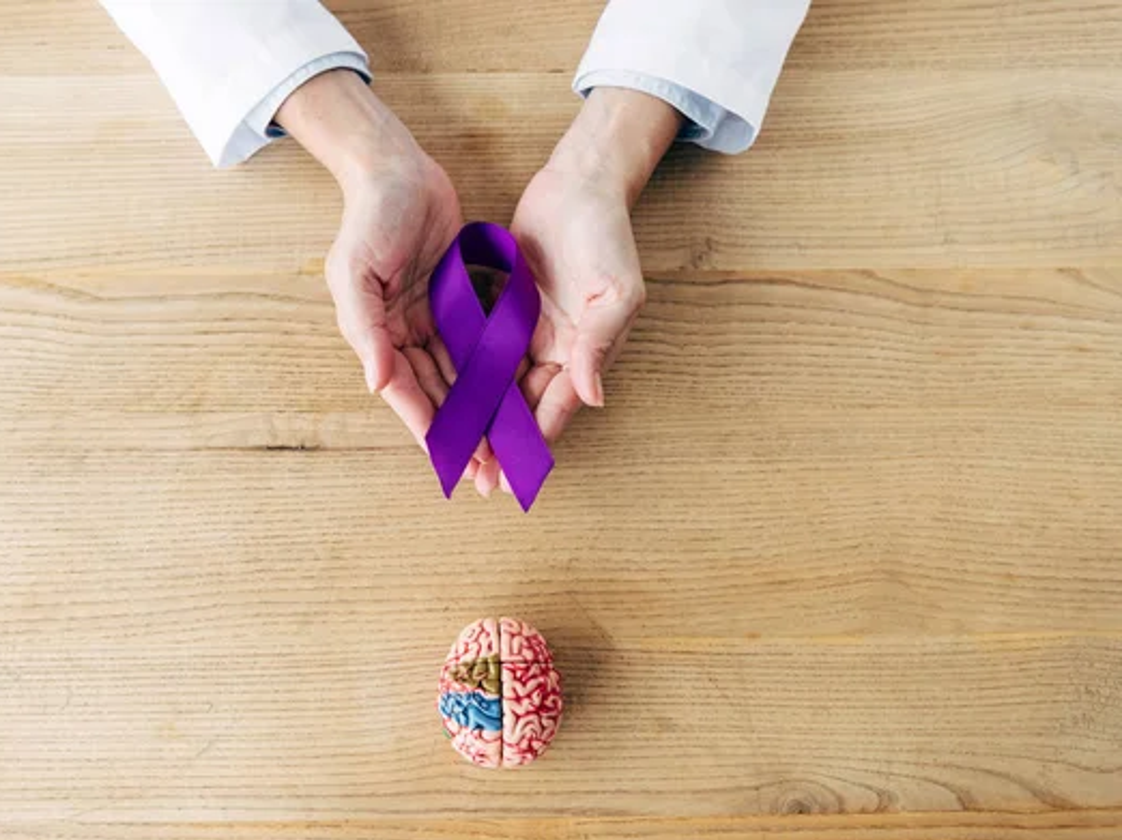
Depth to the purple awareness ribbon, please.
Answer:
~0.734 m.
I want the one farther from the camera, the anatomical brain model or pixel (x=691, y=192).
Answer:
Pixel (x=691, y=192).
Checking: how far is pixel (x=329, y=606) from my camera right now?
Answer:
~0.763 m.
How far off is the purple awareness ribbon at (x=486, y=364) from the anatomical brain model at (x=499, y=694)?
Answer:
~0.173 m.
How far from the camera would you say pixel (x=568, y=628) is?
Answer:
~0.762 m.
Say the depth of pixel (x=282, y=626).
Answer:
~0.761 m.
